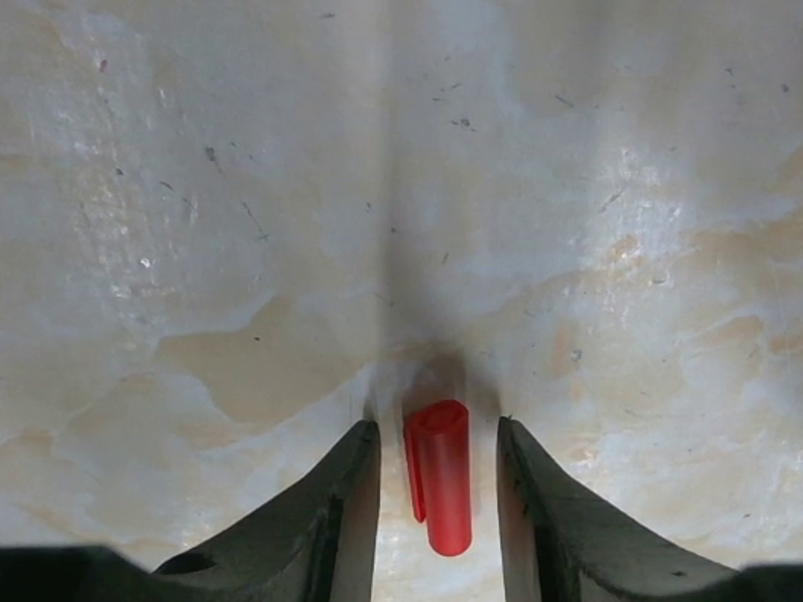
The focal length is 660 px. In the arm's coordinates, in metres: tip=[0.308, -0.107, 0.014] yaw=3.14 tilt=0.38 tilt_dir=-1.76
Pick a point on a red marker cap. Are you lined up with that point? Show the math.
Red marker cap: pixel (438, 423)
Going straight down, the gripper lands at: (438, 436)
Error right in the picture ≈ 0.000 m
Error up in the picture ≈ 0.004 m
Picture right, in the arm's axes = (cos(yaw), sin(yaw)) = (cos(3.14), sin(3.14)) = (-1.000, 0.002)
Picture up, in the arm's axes = (-sin(yaw), cos(yaw)) = (-0.002, -1.000)
Move = error right × picture right + error up × picture up = 0.000 × (-1.000, 0.002) + 0.004 × (-0.002, -1.000) = (0.000, -0.004) m
New position = tip + move = (0.308, -0.107) + (0.000, -0.004) = (0.308, -0.111) m
Length of the move = √(0.000² + (-0.004)²) = 0.004 m
Lined up (within 0.02 m)? 0.004 < 0.02, so yes
